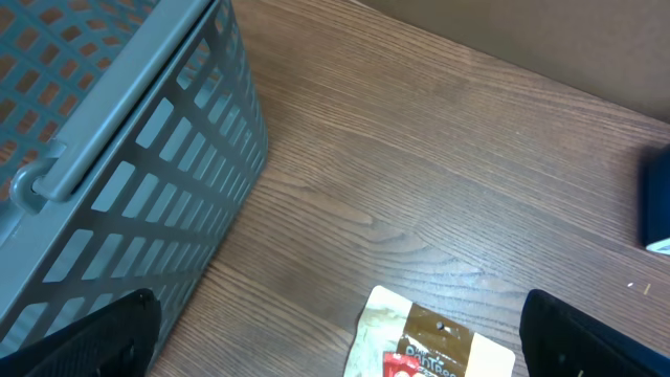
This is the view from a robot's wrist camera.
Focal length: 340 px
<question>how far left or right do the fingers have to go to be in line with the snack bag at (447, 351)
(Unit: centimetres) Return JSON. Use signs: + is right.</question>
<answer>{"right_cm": 11.3}</answer>
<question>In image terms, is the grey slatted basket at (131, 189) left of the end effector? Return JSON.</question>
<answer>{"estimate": true}</answer>
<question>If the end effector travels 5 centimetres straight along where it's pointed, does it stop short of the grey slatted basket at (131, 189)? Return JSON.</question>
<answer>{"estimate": true}</answer>
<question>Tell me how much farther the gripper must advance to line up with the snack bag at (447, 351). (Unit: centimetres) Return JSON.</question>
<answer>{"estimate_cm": 16.4}</answer>
